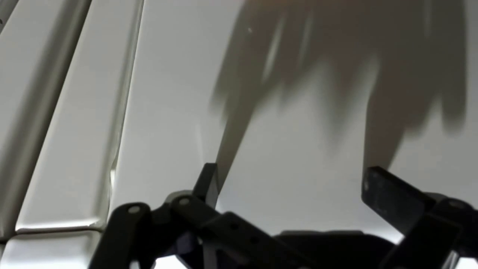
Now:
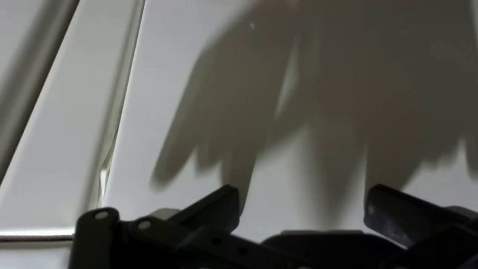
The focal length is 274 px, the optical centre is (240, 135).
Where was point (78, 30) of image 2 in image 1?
[84, 47]
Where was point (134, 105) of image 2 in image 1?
[136, 111]
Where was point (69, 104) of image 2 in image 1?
[80, 114]
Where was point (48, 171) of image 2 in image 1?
[66, 173]
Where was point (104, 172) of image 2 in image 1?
[113, 171]
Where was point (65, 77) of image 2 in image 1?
[75, 91]
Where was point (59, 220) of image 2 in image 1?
[78, 213]
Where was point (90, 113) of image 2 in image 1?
[99, 121]
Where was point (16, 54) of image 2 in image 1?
[32, 74]
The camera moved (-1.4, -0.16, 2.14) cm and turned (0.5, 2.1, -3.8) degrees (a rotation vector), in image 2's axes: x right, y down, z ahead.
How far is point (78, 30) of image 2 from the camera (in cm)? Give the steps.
Match in image 1: (84, 47)
Lens distortion: small
Without the rotation = (84, 47) rotated by (-0.5, -2.1, 3.8) degrees = (77, 37)
Shift in y = 37 - 30 = 7 px, too small to triangulate
Estimated depth ~ 21.7 cm
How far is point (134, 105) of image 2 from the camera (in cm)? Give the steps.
Match in image 1: (136, 111)
Lens distortion: small
Without the rotation = (136, 111) rotated by (-0.5, -2.1, 3.8) degrees = (126, 106)
Shift in x = 126 - 134 = -8 px, too small to triangulate
Estimated depth ~ 18.2 cm
